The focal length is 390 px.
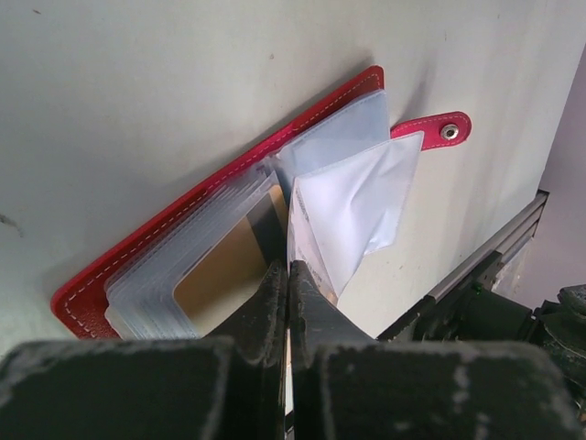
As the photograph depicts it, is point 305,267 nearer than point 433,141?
Yes

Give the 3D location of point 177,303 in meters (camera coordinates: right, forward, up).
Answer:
(-0.033, 0.113, -0.024)

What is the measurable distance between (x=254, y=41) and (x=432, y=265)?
0.869 ft

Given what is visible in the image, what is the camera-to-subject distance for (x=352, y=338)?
79 mm

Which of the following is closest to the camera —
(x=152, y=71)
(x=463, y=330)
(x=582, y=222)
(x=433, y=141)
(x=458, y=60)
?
(x=152, y=71)

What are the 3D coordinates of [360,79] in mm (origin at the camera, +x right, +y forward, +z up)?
(30, 175, 62)

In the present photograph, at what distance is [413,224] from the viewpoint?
27.6 cm

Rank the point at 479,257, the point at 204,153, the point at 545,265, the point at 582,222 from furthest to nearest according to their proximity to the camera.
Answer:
the point at 545,265 → the point at 582,222 → the point at 479,257 → the point at 204,153

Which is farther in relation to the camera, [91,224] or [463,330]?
[463,330]

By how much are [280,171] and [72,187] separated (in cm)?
7.2

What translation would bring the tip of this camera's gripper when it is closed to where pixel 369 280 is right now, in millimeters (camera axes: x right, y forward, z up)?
(51, 108, -21)

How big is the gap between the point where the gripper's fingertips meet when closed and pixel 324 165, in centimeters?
4.5

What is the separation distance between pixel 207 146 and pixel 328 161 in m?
0.052

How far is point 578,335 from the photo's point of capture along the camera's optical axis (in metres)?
0.138

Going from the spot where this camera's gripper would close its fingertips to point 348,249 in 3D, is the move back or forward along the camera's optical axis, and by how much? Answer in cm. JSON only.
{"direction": "forward", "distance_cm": 4.1}

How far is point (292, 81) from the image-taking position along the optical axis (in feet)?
0.489

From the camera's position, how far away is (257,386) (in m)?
0.047

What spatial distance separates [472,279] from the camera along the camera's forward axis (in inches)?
16.54

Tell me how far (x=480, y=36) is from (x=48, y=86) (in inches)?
10.07

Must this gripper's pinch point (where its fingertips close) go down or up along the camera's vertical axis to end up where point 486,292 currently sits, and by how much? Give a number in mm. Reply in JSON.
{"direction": "down", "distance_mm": 58}

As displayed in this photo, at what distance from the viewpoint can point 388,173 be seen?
7.45 inches

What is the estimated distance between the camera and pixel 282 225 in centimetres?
14.7

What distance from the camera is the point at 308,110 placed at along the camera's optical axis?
160mm

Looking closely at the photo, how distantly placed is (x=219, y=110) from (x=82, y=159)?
0.045 m

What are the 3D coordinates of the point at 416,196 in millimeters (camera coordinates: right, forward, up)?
(83, 265, 16)

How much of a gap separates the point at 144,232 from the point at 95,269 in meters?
0.018

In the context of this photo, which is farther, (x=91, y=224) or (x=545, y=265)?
(x=545, y=265)
